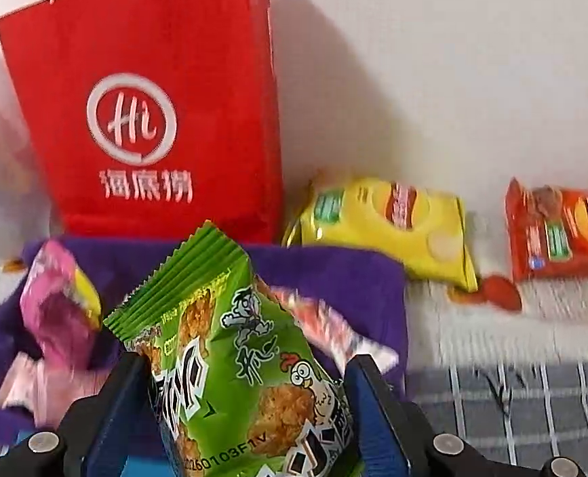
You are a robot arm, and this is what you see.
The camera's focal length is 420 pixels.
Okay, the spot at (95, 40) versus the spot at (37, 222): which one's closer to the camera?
the spot at (95, 40)
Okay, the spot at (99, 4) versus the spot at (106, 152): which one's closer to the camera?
the spot at (99, 4)
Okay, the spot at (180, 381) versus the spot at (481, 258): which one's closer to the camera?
the spot at (180, 381)
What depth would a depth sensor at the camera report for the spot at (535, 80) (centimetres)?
38.4 cm
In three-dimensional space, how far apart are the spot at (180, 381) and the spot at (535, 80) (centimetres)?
46.4 cm
